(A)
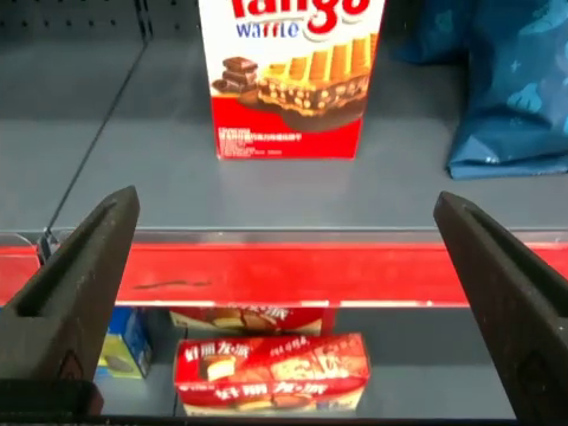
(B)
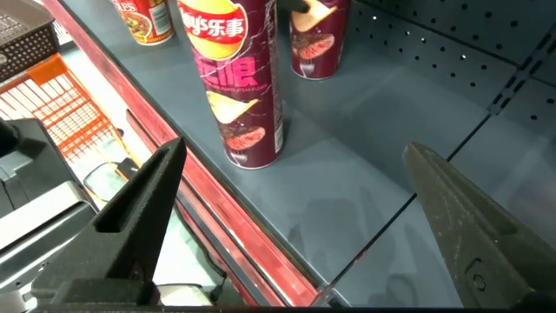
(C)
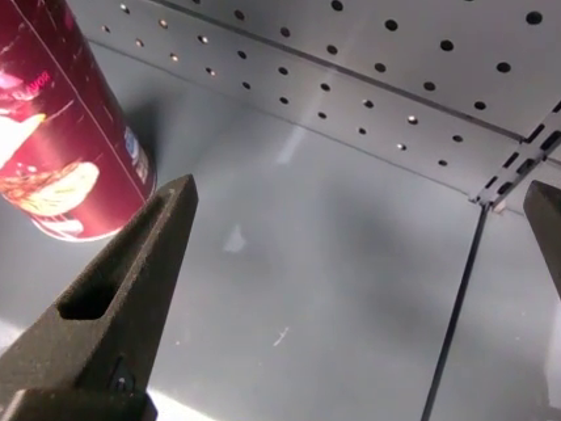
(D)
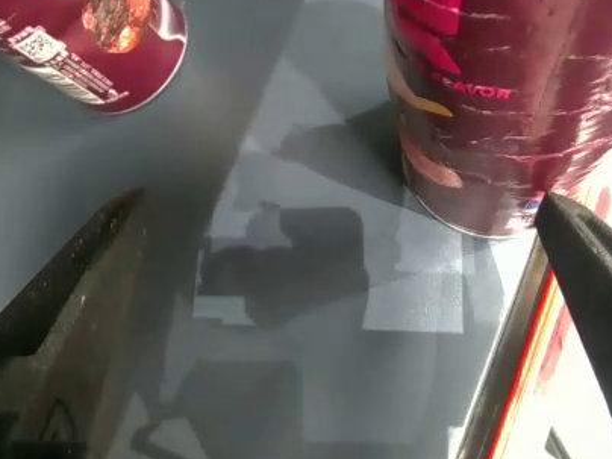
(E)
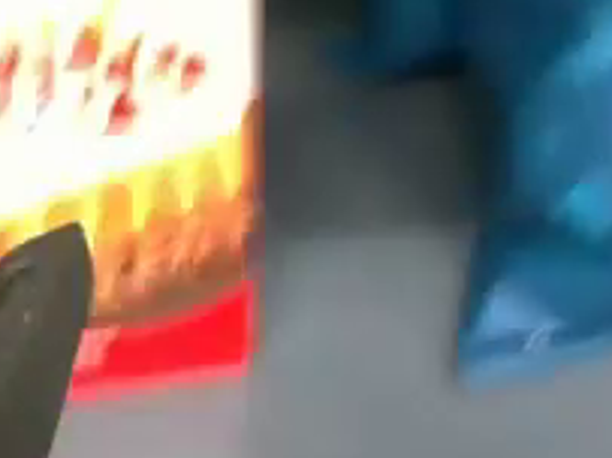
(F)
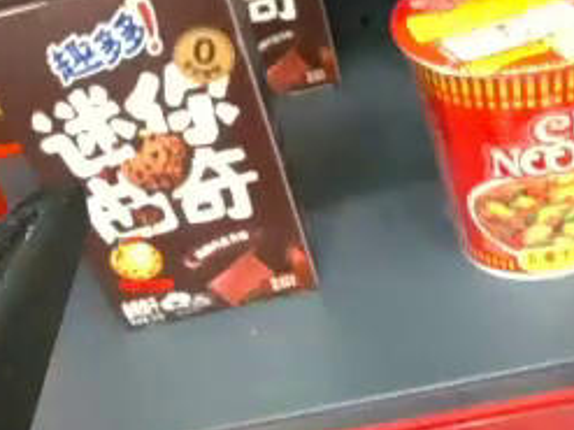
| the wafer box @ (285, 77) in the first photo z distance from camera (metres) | 0.249 |
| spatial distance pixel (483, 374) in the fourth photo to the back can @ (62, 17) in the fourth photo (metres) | 0.192 |
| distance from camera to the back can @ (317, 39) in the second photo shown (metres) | 0.338 |
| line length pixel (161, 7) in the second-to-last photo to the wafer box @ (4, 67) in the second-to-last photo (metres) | 0.039 |
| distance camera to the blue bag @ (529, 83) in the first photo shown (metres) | 0.242 |
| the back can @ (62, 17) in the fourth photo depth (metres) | 0.171 |
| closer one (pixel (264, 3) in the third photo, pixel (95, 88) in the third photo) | pixel (95, 88) in the third photo |
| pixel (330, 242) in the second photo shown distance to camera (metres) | 0.263 |
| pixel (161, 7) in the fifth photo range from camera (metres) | 0.240 |
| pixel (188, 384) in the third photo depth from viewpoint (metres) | 0.216 |
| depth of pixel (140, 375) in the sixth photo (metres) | 0.314 |
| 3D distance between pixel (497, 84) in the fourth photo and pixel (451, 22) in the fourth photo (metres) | 0.016 |
